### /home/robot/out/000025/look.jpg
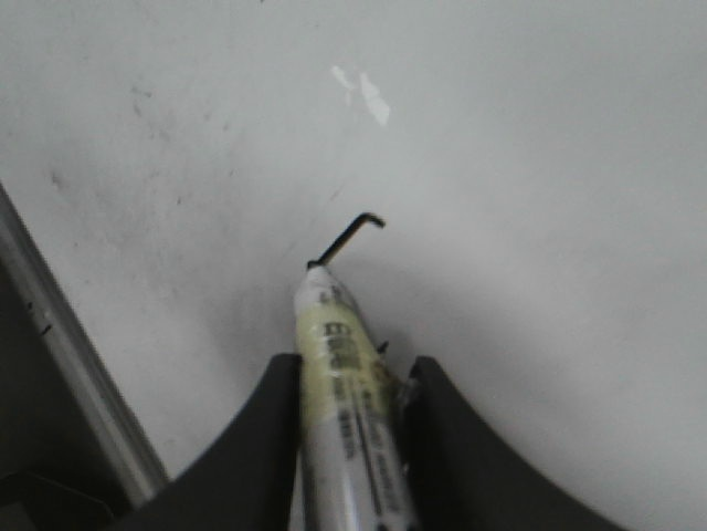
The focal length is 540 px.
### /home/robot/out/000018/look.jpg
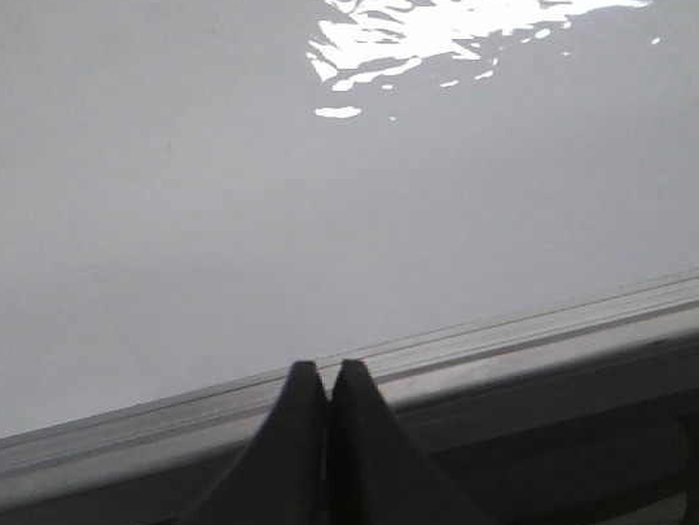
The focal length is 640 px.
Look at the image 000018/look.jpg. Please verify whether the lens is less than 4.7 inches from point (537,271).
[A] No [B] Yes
[A]
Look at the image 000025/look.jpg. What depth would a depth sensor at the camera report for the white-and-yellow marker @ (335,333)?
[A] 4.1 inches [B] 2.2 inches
[A]
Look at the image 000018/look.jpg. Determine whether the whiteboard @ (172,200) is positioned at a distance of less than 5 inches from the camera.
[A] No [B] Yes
[A]
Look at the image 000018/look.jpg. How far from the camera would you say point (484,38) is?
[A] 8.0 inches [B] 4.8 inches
[A]
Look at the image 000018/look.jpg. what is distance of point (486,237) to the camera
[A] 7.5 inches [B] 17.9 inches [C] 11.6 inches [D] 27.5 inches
[A]
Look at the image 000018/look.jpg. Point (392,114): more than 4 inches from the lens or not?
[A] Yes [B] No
[A]
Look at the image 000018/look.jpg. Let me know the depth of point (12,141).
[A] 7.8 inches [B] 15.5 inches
[A]
